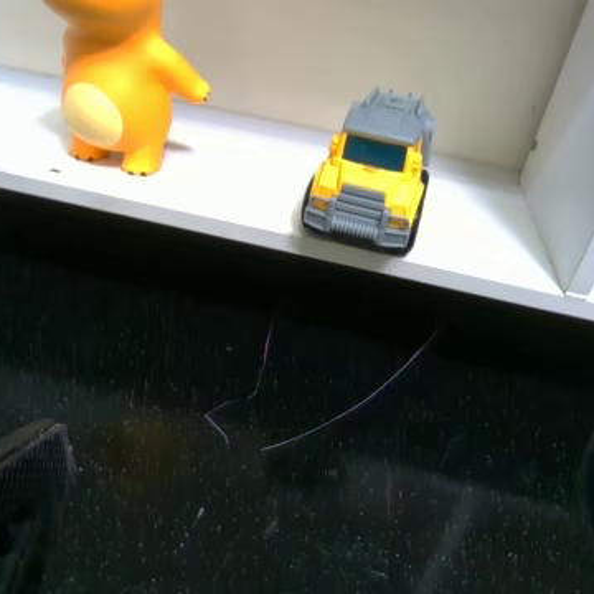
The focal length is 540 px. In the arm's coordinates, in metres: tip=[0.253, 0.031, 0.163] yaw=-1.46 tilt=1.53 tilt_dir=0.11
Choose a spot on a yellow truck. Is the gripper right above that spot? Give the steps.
Yellow truck: at (372, 170)
Going straight down, the gripper lands: below the picture
Error right in the picture ~ 0.024 m
Error up in the picture ~ 0.201 m
Picture right, in the arm's axes = (cos(yaw), sin(yaw)) = (cos(-1.46), sin(-1.46)) = (0.111, -0.994)
Picture up, in the arm's axes = (-sin(yaw), cos(yaw)) = (0.994, 0.111)
Move = error right * picture right + error up * picture up = 0.024 * (0.111, -0.994) + 0.201 * (0.994, 0.111) = (0.202, -0.002) m
Target = tip + move = (0.253, 0.031) + (0.202, -0.002) = (0.455, 0.029) m
Length of the move = sqrt(0.202**2 + (-0.002)**2) = 0.202 m
Lined up (within 0.02 m)? 0.202 >= 0.02, so no
